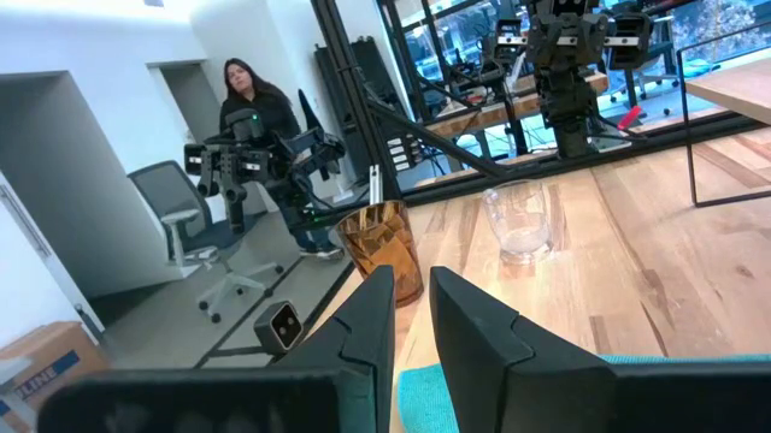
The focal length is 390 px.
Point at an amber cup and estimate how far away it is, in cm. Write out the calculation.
Position in the image: (374, 230)
Endpoints: (366, 209), (413, 301)
Size in pixels = sqrt((413 - 366)^2 + (301 - 209)^2) = 103 px
True size: about 13.1 cm
Distance from the camera = focal length * true size / size in pixels = 390 * 13.1 / 103 = 49.6 cm
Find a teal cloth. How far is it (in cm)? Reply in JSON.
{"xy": [424, 403], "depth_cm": 31.0}
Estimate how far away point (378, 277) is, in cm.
9.6
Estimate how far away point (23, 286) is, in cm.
290.9
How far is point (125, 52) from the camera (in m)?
3.777
